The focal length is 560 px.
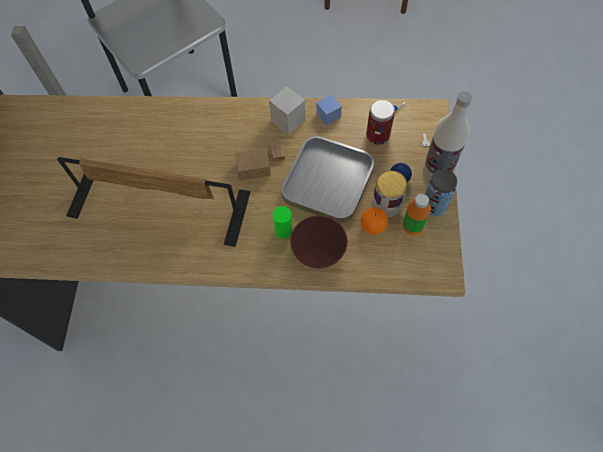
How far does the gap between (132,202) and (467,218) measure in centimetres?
141.0

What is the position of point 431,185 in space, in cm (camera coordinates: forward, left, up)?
(134.6, -30.5, 9.6)

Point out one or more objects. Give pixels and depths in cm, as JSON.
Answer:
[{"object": "tray", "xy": [327, 178], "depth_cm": 148.8}, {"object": "box", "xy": [287, 110], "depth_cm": 147.9}, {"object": "jar", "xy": [441, 191], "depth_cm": 132.7}, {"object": "bottle", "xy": [416, 214], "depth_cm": 132.7}]

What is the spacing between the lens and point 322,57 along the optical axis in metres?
2.72

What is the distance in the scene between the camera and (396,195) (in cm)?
134.1

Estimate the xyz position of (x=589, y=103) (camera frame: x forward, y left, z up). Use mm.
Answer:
(2565, -1272, 541)

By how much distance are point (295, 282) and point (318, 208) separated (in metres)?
0.21

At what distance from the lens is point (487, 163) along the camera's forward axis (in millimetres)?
2439

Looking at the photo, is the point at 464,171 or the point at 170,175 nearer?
the point at 170,175

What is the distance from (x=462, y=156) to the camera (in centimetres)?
245.7

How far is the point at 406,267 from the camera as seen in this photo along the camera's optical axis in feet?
4.51

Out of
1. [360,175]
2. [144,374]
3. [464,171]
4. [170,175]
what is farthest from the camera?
[464,171]

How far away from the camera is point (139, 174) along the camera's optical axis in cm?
131.5

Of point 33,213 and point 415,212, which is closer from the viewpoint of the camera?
point 415,212

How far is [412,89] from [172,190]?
1.61m

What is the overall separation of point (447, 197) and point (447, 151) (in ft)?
0.36

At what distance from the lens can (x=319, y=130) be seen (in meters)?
1.56

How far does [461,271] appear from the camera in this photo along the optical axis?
53.92 inches
